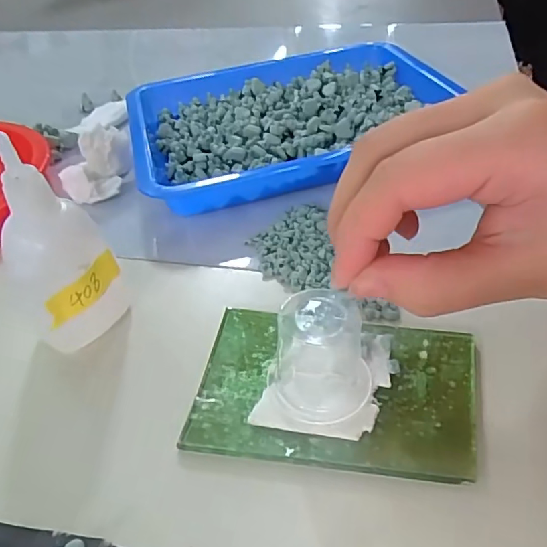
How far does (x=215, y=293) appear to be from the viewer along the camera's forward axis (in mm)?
250

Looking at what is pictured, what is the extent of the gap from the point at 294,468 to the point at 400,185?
102 millimetres

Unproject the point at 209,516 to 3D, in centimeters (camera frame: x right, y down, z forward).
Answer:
(-2.1, 8.0, 16.9)

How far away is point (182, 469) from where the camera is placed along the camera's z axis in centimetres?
18.2

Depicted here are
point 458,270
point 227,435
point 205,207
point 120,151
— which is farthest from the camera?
point 120,151

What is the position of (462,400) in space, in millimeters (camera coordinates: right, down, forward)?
(69, 46, 187)

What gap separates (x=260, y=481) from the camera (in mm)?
176

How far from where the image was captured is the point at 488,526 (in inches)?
6.24

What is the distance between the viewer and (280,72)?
0.407 m

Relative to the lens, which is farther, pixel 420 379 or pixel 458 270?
pixel 420 379

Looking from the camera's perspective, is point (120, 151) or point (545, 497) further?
point (120, 151)

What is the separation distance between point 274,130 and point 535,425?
0.230 meters

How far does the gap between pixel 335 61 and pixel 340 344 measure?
0.286 metres

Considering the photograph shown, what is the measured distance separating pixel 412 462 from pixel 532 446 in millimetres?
43

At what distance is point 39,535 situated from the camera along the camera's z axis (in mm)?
167

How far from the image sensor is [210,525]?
0.547ft

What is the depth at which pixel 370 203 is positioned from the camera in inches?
6.08

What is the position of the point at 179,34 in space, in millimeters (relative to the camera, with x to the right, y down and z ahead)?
(-110, -278, 598)

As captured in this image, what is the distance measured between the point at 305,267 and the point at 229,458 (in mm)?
99

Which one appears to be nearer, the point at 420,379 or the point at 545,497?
the point at 545,497

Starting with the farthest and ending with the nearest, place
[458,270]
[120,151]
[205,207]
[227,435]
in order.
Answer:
[120,151], [205,207], [227,435], [458,270]

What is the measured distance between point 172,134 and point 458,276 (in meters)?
0.254

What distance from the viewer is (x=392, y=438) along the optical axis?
0.582 feet
